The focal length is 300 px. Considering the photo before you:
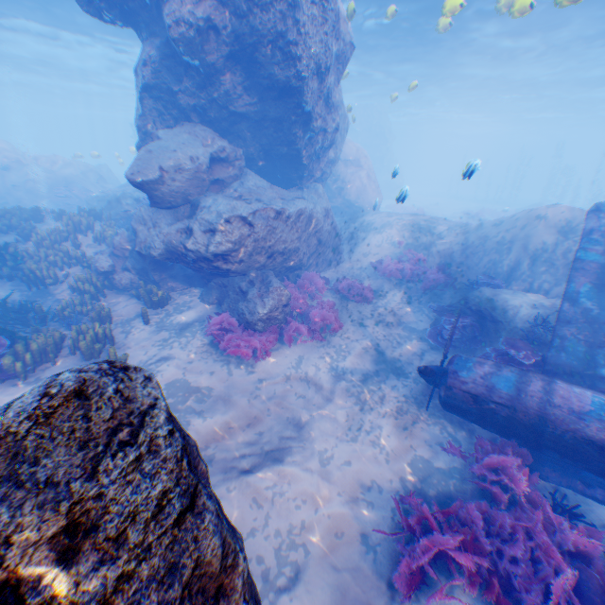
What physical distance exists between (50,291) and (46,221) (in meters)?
6.14

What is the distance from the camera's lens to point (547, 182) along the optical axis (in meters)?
46.8

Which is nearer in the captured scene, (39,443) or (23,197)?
(39,443)

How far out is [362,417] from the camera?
696cm

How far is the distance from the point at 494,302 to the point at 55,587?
426 inches

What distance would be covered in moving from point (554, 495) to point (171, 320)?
9770 millimetres

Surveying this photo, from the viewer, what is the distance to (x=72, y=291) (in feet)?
33.3

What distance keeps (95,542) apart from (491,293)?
1085 cm

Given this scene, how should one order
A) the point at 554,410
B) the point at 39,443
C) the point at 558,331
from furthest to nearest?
the point at 558,331
the point at 554,410
the point at 39,443

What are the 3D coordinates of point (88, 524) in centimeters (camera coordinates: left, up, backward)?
(84, -87, -118)

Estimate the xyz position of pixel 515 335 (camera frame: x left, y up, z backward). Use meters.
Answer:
(-6.01, -0.92, -8.52)

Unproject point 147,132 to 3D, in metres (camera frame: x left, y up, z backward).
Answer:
(5.40, 5.93, -10.58)

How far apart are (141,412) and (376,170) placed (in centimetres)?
5062

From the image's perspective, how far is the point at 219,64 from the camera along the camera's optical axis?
891 centimetres

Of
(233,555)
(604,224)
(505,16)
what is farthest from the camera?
(505,16)

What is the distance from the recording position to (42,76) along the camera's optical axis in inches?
1423

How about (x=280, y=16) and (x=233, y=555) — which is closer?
(x=233, y=555)

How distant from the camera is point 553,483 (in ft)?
18.9

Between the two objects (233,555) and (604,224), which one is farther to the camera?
(604,224)

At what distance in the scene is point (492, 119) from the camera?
5153 centimetres

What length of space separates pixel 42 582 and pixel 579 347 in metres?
9.26

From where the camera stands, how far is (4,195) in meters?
19.9

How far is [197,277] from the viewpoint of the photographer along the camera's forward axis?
1066 cm
